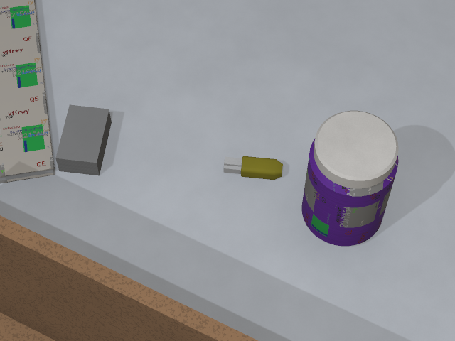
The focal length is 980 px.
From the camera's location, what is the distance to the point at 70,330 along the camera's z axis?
2.336ft

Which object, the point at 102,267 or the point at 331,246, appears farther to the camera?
the point at 331,246

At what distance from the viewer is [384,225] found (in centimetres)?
81.1

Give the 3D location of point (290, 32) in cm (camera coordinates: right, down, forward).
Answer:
(5.9, -12.9, 91.6)

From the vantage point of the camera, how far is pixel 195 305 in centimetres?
77.4

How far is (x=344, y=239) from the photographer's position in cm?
78.5

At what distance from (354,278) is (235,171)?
13.5 cm

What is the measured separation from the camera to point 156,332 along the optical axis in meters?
0.621

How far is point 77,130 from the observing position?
83.3 centimetres

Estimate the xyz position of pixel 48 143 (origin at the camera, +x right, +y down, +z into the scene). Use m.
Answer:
(-0.152, -0.023, 0.838)

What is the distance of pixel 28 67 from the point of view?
879 mm

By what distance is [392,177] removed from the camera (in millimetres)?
732

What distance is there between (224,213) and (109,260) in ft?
0.336

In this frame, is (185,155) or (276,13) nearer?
(185,155)

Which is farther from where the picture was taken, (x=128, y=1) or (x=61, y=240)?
(x=128, y=1)

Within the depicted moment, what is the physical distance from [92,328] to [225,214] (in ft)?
0.583

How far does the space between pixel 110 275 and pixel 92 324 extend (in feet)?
0.284

